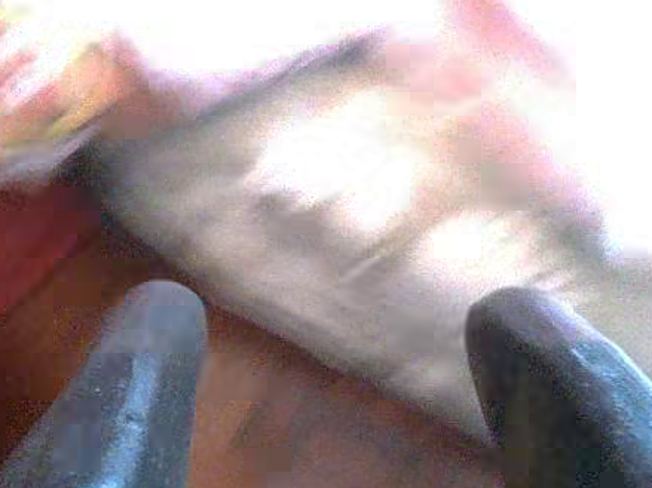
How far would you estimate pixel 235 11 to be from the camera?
27.6 cm

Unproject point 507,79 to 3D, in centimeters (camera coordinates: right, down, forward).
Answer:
(9.0, -8.2, 30.6)

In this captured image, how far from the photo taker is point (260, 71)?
0.947ft

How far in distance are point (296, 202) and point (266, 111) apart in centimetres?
5.8

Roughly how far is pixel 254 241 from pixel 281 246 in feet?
0.071

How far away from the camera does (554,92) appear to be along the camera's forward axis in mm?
301

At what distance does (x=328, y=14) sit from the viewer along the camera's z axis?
290 millimetres

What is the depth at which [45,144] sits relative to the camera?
11.60 inches

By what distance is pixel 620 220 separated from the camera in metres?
0.305

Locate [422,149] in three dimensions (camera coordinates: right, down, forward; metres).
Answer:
(0.050, -0.050, 0.319)

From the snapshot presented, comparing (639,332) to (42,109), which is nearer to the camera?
(42,109)

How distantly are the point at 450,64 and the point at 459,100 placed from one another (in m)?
0.018

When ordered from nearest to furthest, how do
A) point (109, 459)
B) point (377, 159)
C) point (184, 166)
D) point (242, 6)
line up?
1. point (109, 459)
2. point (242, 6)
3. point (377, 159)
4. point (184, 166)

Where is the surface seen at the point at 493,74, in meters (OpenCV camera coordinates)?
(0.083, -0.085, 0.307)

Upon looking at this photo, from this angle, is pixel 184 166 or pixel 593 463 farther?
pixel 184 166

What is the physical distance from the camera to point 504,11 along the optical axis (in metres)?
0.301

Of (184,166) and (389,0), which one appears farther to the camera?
(184,166)

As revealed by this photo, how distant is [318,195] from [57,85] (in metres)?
0.145

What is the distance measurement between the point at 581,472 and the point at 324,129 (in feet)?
0.879

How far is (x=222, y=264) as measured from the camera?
44.9 cm

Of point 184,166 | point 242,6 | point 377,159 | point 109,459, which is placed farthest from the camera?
point 184,166

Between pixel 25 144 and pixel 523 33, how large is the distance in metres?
0.254

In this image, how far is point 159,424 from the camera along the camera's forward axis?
65 mm
